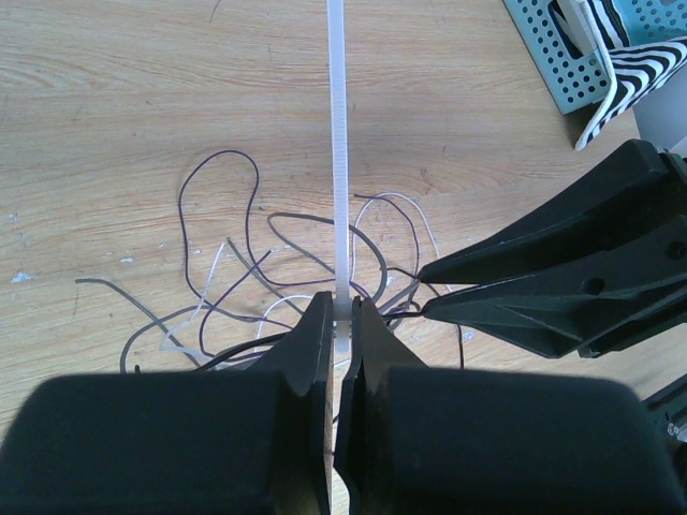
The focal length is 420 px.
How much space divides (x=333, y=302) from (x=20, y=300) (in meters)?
0.269

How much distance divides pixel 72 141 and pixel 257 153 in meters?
0.143

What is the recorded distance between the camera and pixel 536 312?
21.3 centimetres

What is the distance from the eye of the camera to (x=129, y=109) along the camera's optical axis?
0.337 meters

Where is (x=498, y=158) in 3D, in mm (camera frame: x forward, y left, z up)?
(517, -191, 124)

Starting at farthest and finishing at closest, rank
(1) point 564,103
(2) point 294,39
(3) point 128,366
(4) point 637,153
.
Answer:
(1) point 564,103 > (2) point 294,39 > (3) point 128,366 > (4) point 637,153

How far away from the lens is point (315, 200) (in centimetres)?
39.9

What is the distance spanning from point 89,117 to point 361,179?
240 mm

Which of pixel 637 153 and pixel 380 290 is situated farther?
pixel 380 290

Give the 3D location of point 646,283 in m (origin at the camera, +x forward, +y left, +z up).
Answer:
(0.169, -0.123, -0.010)

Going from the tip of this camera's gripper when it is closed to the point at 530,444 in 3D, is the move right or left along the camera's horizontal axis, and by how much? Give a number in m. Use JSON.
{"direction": "right", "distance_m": 0.020}

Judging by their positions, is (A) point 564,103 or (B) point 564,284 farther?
(A) point 564,103

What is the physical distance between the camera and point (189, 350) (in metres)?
0.331

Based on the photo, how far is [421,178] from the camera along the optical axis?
45.9 centimetres

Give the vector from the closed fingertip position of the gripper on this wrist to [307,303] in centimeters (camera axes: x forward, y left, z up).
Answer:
(23.1, 2.6, -2.2)

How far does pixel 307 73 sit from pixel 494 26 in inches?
11.64

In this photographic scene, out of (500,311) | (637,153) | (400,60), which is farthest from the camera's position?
(400,60)

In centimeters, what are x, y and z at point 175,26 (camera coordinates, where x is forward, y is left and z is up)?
(36.3, 14.7, 20.3)

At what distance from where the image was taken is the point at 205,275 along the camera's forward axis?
1.132 feet

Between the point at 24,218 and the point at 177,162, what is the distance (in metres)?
0.115

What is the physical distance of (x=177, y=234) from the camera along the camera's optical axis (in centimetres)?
34.0

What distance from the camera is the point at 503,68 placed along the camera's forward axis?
545mm

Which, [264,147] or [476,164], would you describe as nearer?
[264,147]

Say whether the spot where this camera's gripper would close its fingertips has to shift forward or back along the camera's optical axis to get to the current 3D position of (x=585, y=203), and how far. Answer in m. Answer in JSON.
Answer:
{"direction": "forward", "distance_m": 0.050}

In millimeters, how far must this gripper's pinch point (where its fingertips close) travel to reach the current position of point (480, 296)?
98

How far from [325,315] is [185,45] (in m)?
0.346

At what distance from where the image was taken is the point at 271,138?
1.273ft
